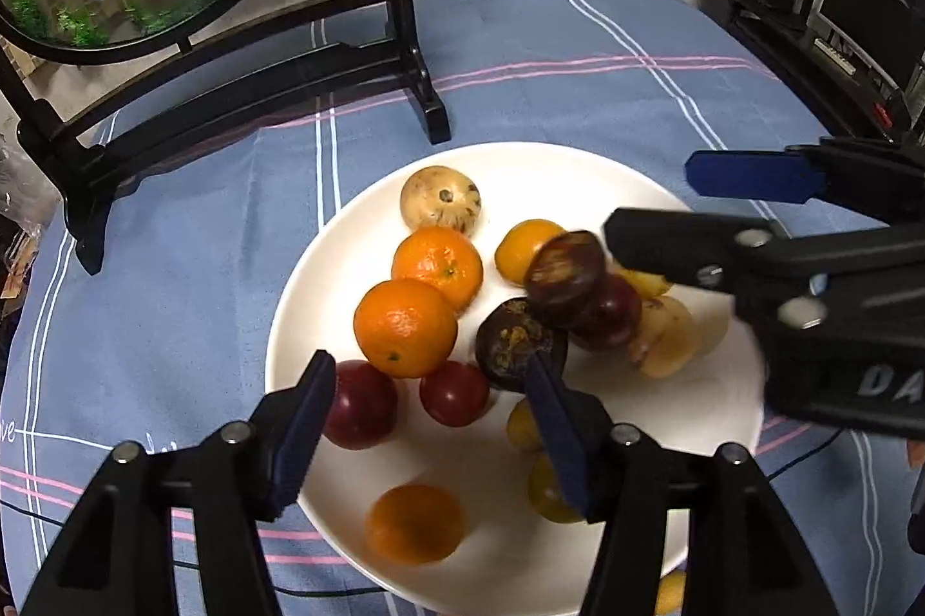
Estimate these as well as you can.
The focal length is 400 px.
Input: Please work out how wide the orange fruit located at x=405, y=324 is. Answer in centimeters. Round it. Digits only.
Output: 4
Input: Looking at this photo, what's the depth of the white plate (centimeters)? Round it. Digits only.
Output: 13
